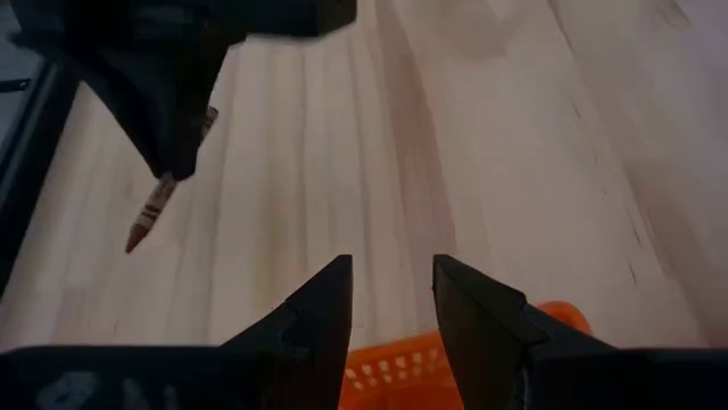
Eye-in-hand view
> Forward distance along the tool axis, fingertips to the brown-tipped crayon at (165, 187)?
83 millimetres
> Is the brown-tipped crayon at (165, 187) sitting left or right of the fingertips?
left
